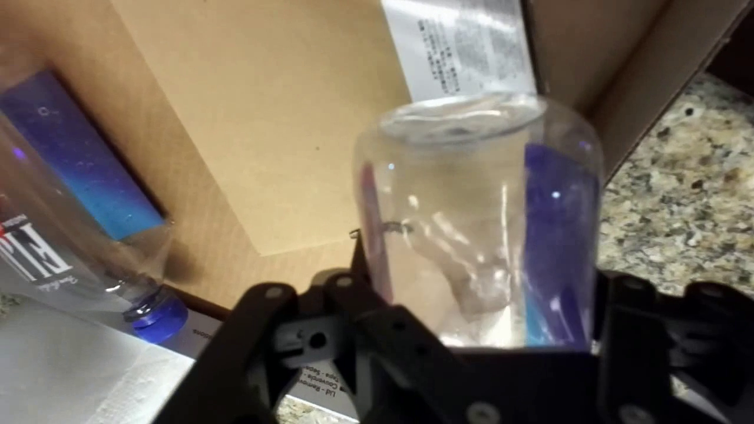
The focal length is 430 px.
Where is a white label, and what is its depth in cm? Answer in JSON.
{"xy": [465, 46], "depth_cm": 17.5}
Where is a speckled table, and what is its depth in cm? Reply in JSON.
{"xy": [677, 206], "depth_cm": 23.0}
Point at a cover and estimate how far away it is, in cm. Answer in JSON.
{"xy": [136, 106], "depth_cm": 23.8}
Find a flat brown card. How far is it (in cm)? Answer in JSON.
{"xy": [283, 118], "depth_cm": 20.0}
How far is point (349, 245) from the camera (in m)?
0.268
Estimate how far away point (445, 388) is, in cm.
7.5
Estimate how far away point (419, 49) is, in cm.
17.7
